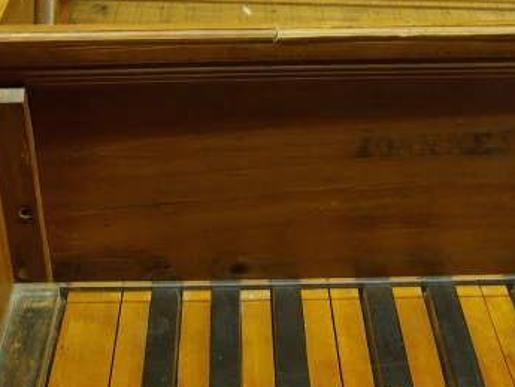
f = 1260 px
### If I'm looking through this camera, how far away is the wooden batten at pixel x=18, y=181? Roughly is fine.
Approx. 50 cm.

